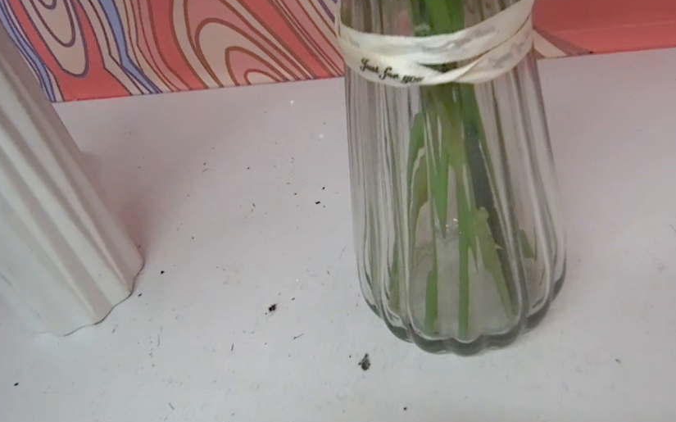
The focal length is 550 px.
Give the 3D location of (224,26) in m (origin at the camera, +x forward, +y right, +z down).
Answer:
(0.554, -0.112, -0.170)

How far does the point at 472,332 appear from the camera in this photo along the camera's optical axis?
0.254 meters

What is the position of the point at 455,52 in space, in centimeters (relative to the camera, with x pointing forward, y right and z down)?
(18.4, 3.9, -4.9)

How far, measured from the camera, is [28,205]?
28.4 cm

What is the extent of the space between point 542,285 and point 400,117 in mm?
112

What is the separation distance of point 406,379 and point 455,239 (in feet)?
0.251

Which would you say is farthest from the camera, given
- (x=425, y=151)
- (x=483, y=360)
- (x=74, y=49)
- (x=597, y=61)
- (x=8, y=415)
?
(x=74, y=49)

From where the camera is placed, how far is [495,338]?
26.2cm

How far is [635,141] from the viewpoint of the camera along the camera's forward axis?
35.3 cm

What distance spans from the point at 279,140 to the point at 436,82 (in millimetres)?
280

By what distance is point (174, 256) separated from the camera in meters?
0.378

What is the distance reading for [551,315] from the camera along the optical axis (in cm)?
27.2

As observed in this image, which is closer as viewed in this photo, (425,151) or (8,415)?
(425,151)

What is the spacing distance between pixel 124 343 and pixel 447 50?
25.0 centimetres

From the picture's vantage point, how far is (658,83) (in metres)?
0.392

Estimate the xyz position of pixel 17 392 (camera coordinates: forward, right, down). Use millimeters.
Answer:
(320, -186, 99)

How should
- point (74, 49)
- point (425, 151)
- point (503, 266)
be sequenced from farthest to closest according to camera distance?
point (74, 49) > point (503, 266) > point (425, 151)

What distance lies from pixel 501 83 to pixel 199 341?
21.3 cm

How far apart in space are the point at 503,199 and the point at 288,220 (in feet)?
0.599

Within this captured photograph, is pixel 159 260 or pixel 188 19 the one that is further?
pixel 188 19

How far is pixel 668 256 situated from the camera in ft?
0.925

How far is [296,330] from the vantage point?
0.304 meters

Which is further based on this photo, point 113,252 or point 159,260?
point 159,260
